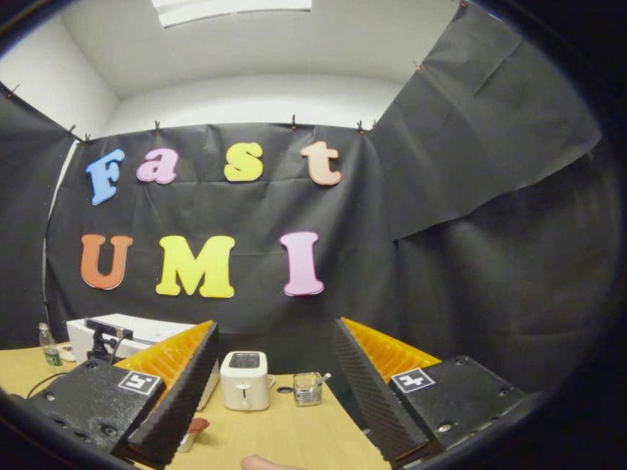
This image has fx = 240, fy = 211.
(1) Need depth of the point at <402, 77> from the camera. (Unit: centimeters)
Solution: roughly 194.6 cm
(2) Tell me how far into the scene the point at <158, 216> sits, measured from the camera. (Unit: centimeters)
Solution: roughly 91.3 cm
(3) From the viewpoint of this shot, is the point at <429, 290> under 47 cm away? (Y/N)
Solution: N
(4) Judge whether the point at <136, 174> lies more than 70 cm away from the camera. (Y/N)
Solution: Y
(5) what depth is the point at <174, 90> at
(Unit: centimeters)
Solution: roughly 151.7 cm
